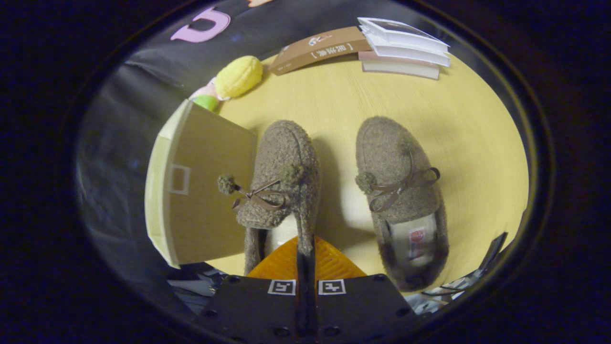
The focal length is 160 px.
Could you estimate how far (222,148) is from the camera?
0.232 meters

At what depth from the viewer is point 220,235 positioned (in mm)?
204

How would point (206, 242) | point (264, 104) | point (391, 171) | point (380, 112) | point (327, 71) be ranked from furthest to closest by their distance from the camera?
point (264, 104) → point (327, 71) → point (380, 112) → point (206, 242) → point (391, 171)

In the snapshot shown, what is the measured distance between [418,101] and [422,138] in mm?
90

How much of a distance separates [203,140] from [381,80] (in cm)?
34.7

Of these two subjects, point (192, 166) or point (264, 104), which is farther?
point (264, 104)

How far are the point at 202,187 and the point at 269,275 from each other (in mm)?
180

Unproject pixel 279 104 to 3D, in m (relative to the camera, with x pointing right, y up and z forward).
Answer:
(-0.068, 0.191, 0.315)

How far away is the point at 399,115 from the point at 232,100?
0.484 m

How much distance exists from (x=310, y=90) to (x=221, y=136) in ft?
0.694

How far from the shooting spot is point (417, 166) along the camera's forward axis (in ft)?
0.394

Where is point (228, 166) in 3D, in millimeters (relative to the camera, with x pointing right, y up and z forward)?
(-138, 23, 244)

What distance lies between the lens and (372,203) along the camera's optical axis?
14.2 cm

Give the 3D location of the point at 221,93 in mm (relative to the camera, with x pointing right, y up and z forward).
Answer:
(-259, 287, 347)

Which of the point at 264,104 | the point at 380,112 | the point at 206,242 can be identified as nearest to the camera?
the point at 206,242

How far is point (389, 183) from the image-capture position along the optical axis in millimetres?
131

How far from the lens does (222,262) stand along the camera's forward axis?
295 mm

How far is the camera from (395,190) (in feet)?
0.411

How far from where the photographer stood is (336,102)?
10.15 inches

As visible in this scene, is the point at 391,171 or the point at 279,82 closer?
the point at 391,171

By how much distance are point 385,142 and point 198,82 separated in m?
1.031

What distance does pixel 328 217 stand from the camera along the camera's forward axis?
223 mm

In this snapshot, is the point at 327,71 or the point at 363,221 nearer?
the point at 363,221
